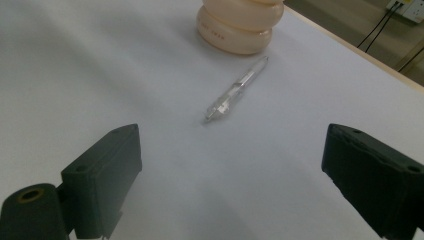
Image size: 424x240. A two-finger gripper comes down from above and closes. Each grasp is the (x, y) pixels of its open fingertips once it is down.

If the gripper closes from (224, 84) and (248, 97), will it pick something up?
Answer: Yes

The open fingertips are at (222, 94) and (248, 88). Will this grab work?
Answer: No

